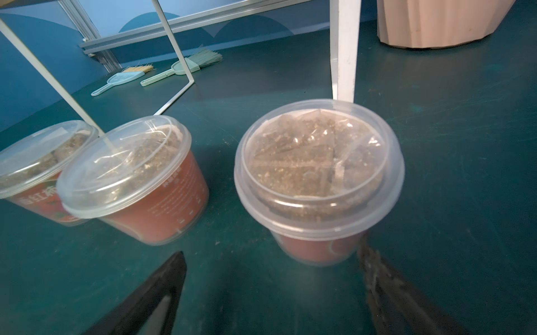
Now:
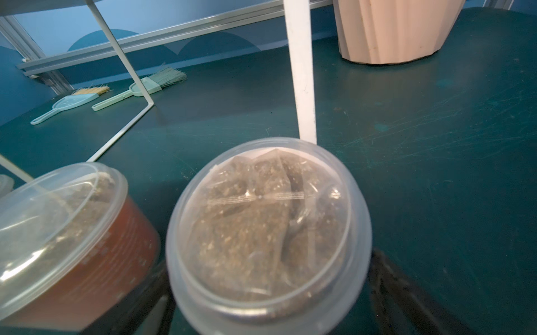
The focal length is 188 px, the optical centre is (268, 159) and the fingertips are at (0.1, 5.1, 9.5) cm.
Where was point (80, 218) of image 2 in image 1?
[159, 154]
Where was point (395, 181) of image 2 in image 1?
[426, 155]
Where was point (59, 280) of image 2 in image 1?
[149, 193]
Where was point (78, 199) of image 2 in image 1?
[156, 142]
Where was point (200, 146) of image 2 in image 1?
[238, 118]
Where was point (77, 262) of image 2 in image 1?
[160, 183]
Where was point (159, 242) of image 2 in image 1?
[207, 189]
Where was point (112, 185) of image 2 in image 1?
[180, 136]
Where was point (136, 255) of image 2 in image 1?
[194, 193]
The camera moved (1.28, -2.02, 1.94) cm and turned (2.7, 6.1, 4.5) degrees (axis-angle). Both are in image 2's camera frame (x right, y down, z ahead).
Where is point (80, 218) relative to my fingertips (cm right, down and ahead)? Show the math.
Same point in image 1: (159, 154)
Lens distortion: small
With the camera's turn undone = (159, 154) rotated by (-2.7, -6.1, -4.5) degrees = (131, 173)
Disparity in x = 131 − 80 = 51 px
Pixels from centre = 131 − 268 = -137 px
Depth = (focal length × move right − pixels from centre × move ahead) ÷ disparity = (188 × 1.28 − (-137) × 1.94) ÷ 51 = (240.64 − (-265.78)) ÷ 51 = 506.42 ÷ 51 = 9.9 cm
Right of the camera ≈ -9.9 cm
Down from the camera ≈ 2.9 cm
From the fingertips = (right, down, depth) − fingertips = (-9.9, 2.9, 9.9) − (0.1, 5.1, 9.5) = (-10.0, -2.2, 0.4) cm
Would closing now pinch that exact spot? no
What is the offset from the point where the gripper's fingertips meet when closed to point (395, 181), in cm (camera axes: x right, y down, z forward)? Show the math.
Same point in image 1: (426, 155)
Lens distortion: small, but non-square pixels can throw off triangulation
Estimated depth ≈ 14.6 cm
Right of the camera = (x − centre x) × depth ÷ focal length = (395 − 268) × 14.6 ÷ 188 = 9.9 cm
Down from the camera = (y − centre y) × depth ÷ focal length = (181 − 159) × 14.6 ÷ 188 = 1.7 cm
From the fingertips = (right, down, depth) − fingertips = (9.9, 1.7, 14.6) − (0.1, 5.1, 9.5) = (9.8, -3.4, 5.1) cm
Would closing now pinch that exact spot? no
